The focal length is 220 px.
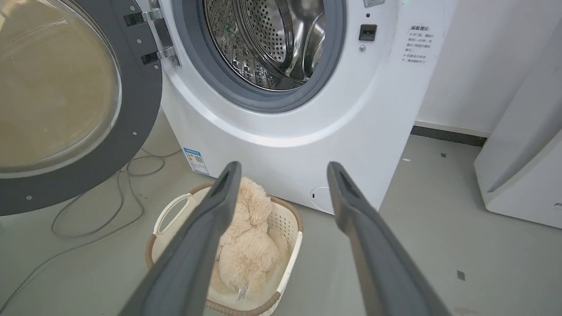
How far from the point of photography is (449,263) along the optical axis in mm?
508

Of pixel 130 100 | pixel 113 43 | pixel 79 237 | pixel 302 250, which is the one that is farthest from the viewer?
pixel 79 237

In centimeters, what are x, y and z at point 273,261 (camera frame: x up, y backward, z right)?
(-22.9, -45.8, -1.4)

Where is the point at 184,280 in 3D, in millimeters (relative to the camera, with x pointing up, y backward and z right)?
(-34, -58, -26)

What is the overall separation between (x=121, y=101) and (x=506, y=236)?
98.3 cm

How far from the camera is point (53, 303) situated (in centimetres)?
49.5

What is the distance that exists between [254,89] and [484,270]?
698 mm

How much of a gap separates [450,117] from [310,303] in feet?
2.60

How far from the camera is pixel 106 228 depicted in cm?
66.0

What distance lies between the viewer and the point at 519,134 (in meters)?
0.50

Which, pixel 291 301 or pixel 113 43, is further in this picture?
pixel 291 301

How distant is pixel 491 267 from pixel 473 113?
51.5 centimetres

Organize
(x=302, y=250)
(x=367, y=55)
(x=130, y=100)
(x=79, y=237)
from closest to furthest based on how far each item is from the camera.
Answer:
(x=367, y=55), (x=130, y=100), (x=302, y=250), (x=79, y=237)

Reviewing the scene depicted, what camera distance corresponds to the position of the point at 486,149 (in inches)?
25.18

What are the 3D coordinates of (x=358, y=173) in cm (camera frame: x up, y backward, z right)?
(-4.0, -46.4, 17.0)

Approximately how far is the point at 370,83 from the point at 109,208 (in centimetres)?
87.2

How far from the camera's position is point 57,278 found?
54.3 cm

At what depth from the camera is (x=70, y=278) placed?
54.2cm

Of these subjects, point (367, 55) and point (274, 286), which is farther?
point (274, 286)

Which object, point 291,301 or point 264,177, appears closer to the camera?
point 291,301

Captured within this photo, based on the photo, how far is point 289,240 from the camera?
1.588 ft

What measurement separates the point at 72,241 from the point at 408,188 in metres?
1.06

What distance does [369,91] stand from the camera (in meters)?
0.35
